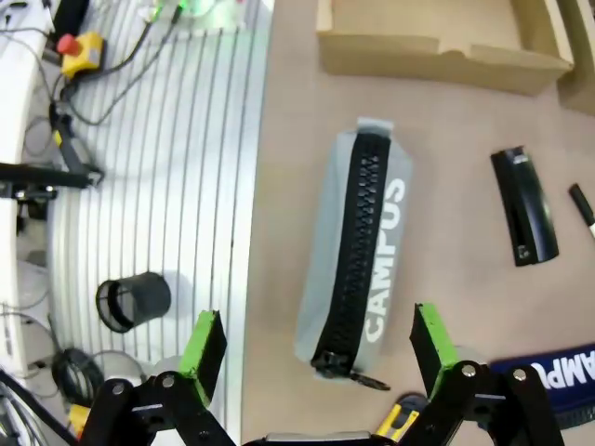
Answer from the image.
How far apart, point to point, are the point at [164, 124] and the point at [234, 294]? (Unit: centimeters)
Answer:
33.5 cm
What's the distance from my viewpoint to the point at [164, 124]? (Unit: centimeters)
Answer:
I'd estimate 57.4 cm.
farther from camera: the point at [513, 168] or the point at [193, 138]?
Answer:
I'd go with the point at [193, 138].
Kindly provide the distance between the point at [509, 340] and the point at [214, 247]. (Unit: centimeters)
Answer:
Around 44.4 cm.
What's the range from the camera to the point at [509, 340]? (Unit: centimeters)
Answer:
Around 29.3 cm.
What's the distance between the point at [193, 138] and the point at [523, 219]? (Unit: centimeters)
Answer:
~50.7 cm
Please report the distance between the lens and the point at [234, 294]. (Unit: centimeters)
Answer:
It's about 53.4 cm away.
